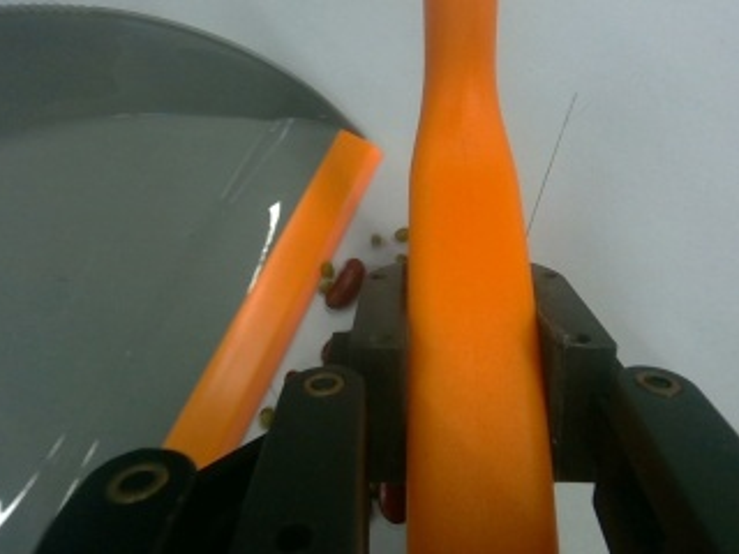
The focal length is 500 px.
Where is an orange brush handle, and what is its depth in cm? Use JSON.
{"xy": [481, 504], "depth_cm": 7.1}
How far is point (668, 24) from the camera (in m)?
0.22
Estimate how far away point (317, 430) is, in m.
0.06
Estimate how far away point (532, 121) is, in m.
0.19
